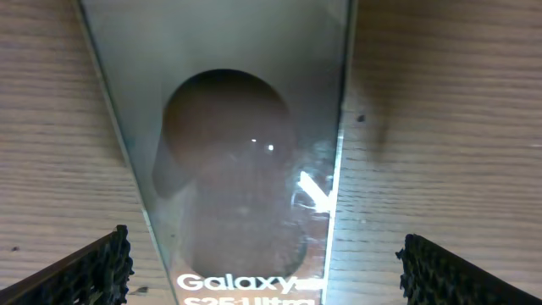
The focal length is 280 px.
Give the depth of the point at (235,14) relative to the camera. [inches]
Approx. 3.2 in
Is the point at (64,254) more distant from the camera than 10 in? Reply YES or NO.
NO
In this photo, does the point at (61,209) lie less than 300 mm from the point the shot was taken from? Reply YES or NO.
YES
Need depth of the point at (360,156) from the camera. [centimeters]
Approx. 11.1 cm
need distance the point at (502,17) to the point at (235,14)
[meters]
Approx. 0.085 m
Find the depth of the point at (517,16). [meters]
Approx. 0.088 m
